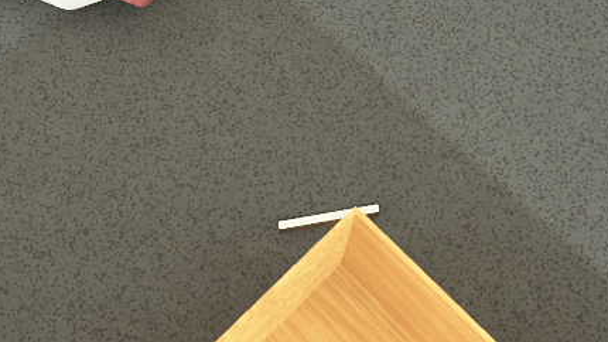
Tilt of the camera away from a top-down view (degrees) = 18
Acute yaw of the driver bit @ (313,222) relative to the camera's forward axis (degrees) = 83
